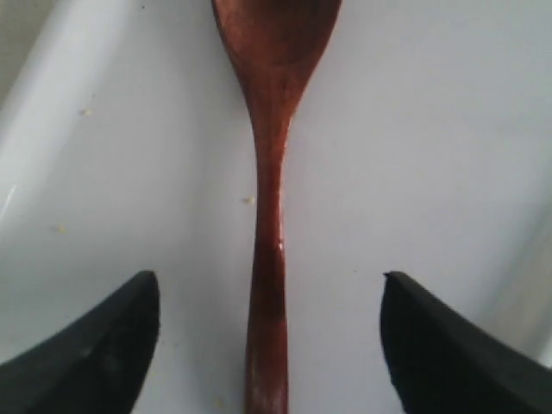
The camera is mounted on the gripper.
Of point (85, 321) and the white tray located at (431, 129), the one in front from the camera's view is point (85, 321).
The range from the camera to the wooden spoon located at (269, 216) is 5 inches.
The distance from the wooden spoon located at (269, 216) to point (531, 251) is 4 inches.
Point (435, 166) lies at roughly 6 inches from the camera.
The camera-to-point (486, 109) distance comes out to 6 inches.
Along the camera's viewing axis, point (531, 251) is 6 inches out.
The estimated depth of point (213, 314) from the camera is 6 inches.
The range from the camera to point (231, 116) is 6 inches.
